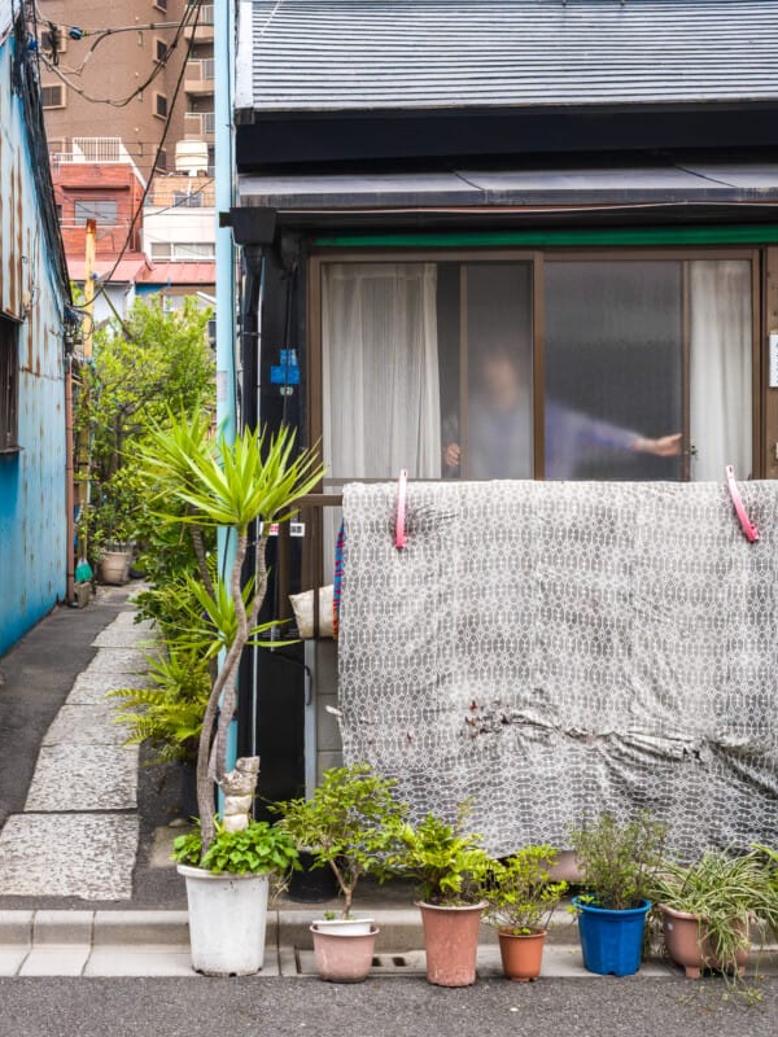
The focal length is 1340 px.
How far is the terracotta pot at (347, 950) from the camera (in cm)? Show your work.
Edges: (309, 929), (377, 929)
Physical size ≈ 32.5 cm
Apparent size = 377 - 309 = 68 px
Depth = focal length · physical size / apparent size = 1340 · 32.5 / 68 = 640.4 cm
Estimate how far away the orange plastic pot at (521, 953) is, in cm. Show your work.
Edges: (520, 933), (520, 982)
Physical size ≈ 23.3 cm
Apparent size = 982 - 933 = 49 px
Depth = focal length · physical size / apparent size = 1340 · 23.3 / 49 = 637.2 cm
